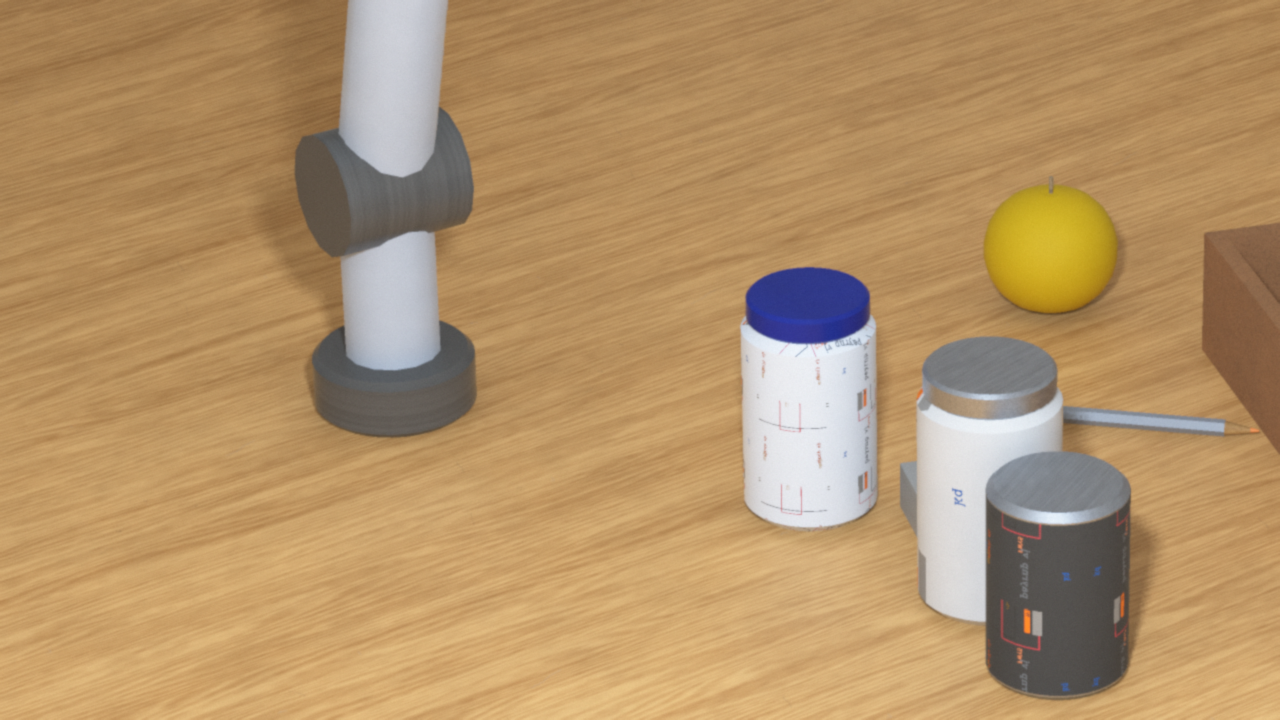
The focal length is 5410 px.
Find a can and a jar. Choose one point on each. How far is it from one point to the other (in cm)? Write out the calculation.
Can: pixel (1057, 575), depth ≈ 274.5 cm
Jar: pixel (809, 399), depth ≈ 290.6 cm
Offset across the image ≈ 14.9 cm
Depth offset = 290.6 - 274.5 = 16.1 cm
Straight-line distance = sqrt(offset across the image^2 + depth offset^2) = sqrt(14.9^2 + 16.1^2) = 21.9 cm
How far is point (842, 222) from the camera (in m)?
3.292
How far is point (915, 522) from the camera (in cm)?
293.8
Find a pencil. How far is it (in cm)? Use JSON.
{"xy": [1152, 421], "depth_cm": 303.7}
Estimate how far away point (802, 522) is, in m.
2.941
